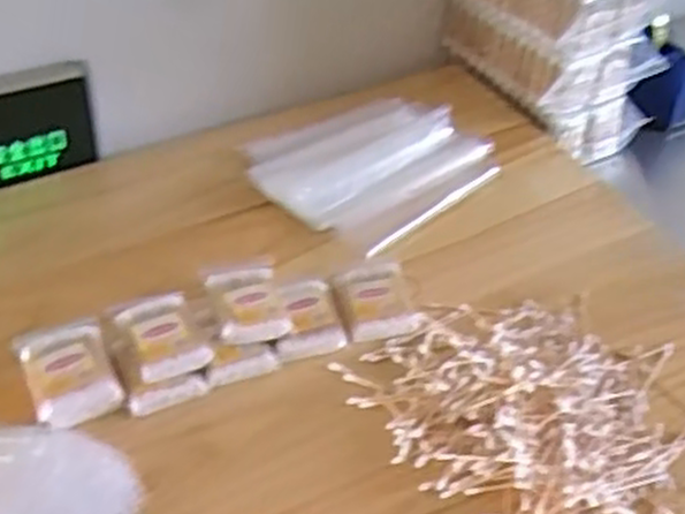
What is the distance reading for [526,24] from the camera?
940 millimetres

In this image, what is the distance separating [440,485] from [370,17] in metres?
0.560

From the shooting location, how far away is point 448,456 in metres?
0.643

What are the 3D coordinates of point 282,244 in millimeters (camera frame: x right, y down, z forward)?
(-55, -11, 815)

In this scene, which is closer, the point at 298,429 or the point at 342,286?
the point at 298,429

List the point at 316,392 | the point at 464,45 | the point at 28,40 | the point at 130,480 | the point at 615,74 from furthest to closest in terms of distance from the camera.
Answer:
the point at 464,45, the point at 615,74, the point at 28,40, the point at 316,392, the point at 130,480

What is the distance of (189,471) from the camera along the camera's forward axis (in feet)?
2.083

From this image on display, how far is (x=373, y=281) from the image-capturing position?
2.504 feet

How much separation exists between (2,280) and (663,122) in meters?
0.763

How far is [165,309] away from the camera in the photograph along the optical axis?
2.332 feet

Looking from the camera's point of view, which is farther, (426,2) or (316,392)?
(426,2)

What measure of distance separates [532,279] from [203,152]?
357 millimetres

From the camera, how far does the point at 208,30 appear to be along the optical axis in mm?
909

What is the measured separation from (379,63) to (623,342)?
0.461m

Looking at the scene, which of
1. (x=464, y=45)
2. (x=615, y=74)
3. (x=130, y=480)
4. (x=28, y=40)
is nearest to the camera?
(x=130, y=480)

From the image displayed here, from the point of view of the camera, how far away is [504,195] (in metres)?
0.863

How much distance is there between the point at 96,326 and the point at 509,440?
1.080 ft

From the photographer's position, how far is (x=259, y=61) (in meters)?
0.947

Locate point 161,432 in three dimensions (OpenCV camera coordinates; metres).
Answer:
(-0.133, 0.129, 0.655)

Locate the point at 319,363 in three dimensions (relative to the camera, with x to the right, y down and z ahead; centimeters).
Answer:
(-1.8, 8.5, 71.1)

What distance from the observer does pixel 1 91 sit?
80.4 cm

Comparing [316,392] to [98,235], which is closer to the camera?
[316,392]

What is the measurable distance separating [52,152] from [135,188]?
86 mm
